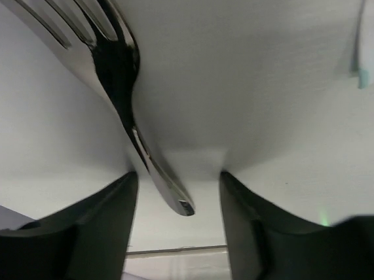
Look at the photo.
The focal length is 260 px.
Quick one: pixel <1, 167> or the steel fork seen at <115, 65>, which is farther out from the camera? Pixel <1, 167>.
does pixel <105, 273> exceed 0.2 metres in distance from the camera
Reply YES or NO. NO.
